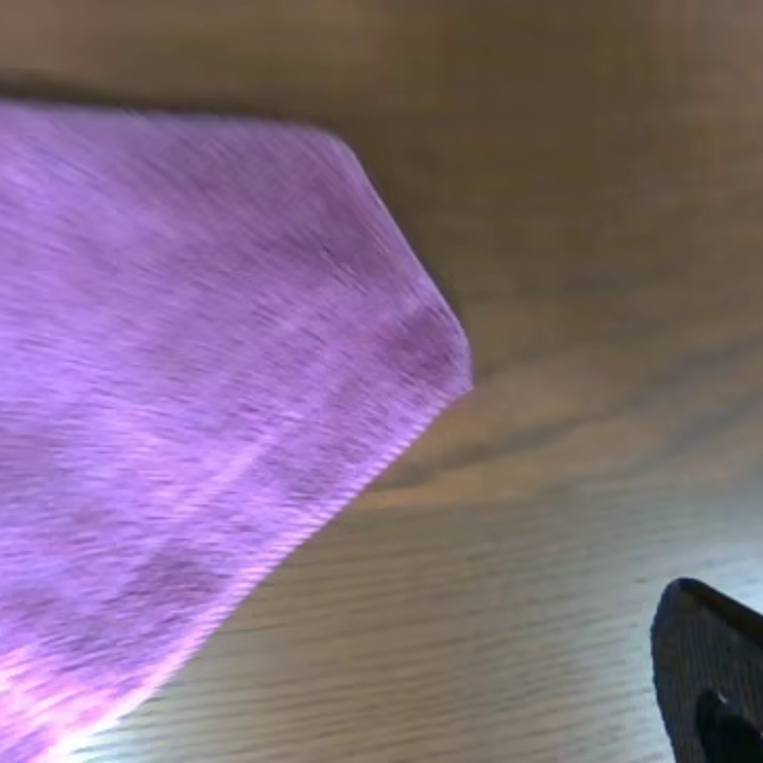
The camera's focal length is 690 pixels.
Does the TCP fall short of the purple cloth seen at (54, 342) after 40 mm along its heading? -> yes
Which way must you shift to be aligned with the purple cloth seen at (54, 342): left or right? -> Easy: left.
